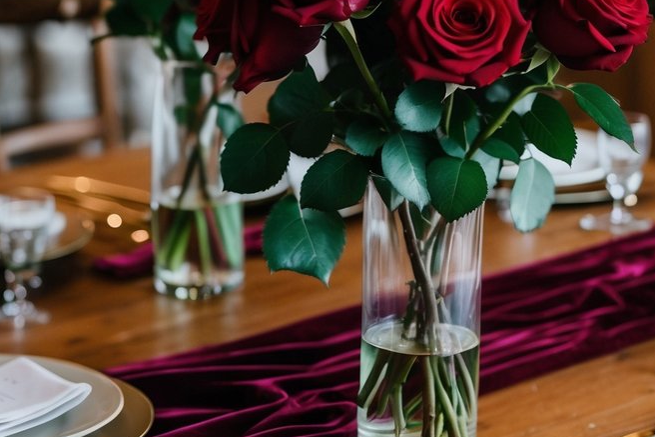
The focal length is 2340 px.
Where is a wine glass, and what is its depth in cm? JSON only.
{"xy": [621, 177], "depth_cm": 216.1}
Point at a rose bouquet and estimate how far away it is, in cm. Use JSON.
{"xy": [415, 81], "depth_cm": 147.8}
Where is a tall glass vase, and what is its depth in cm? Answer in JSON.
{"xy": [417, 335], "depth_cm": 154.4}
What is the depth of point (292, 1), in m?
1.446
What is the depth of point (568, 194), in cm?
229.3
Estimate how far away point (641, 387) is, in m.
1.751
